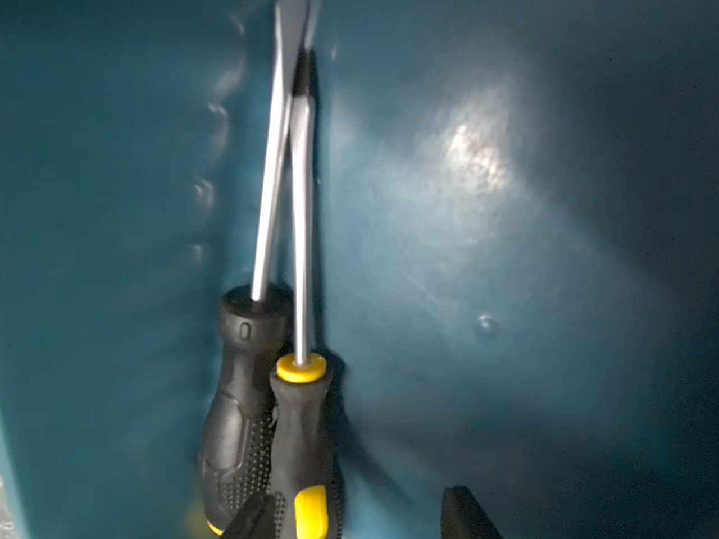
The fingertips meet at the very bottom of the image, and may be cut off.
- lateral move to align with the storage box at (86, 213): left: 0.057 metres
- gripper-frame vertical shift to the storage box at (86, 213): up: 0.070 metres
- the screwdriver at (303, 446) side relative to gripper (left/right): left
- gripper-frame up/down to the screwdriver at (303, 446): up: 0.008 metres
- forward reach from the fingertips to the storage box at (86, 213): 0.010 metres
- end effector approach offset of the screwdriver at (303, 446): 0.017 metres
